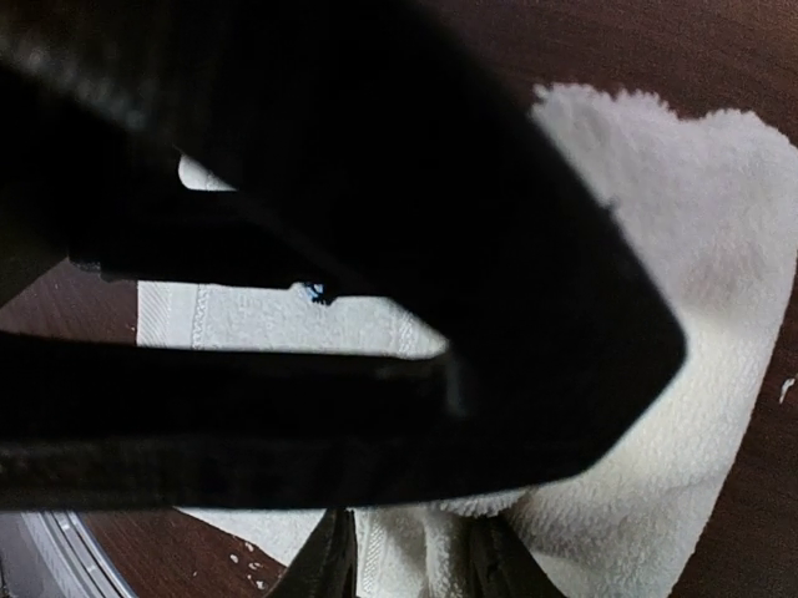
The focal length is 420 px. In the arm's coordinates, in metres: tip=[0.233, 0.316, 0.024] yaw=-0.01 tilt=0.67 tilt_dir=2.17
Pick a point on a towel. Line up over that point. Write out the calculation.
Towel: pixel (700, 192)
Going straight down, the gripper lands at: (413, 521)
Gap right in the picture ~ 0.072 m
Gap up in the picture ~ 0.077 m
Picture right, in the arm's axes = (cos(yaw), sin(yaw)) = (cos(-0.01), sin(-0.01)) = (1.000, -0.010)
Picture up, in the arm's axes = (-sin(yaw), cos(yaw)) = (0.010, 1.000)
Move = gap right * picture right + gap up * picture up = 0.072 * (1.000, -0.010) + 0.077 * (0.010, 1.000) = (0.073, 0.076) m
New position = tip + move = (0.233, 0.316) + (0.073, 0.076) = (0.306, 0.392) m
Distance to move = sqrt(0.073**2 + 0.076**2) = 0.105 m
Lined up to begin with (within 0.02 m)? 0.105 >= 0.02, so no
